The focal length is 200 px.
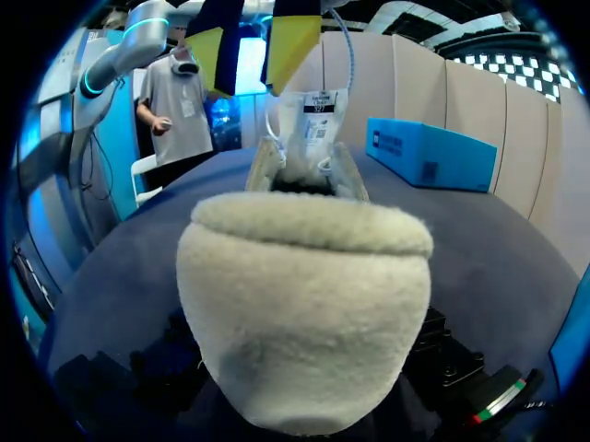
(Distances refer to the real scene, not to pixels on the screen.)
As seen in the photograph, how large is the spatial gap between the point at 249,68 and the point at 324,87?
0.748 m

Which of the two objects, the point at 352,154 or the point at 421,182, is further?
the point at 352,154

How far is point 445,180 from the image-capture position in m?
0.365

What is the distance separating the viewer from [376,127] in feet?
1.767

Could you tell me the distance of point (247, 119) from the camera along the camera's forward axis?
172.7cm

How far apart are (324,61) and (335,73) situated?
16.9cm

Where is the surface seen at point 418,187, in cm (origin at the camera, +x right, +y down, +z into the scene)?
(24.4, -8.7, 37.7)

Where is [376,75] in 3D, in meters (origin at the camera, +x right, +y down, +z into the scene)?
(0.629, -1.388, 1.309)

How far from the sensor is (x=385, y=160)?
0.505m

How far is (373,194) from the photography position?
33.5cm

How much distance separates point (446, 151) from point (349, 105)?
1549 mm

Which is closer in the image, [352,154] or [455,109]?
[352,154]

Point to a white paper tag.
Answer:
(318, 119)

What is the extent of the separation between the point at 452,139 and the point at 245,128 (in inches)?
77.32

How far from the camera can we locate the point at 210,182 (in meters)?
0.431

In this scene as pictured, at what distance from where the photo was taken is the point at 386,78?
1.297 m

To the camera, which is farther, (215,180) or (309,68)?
(309,68)

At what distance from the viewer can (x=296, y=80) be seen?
4.939ft
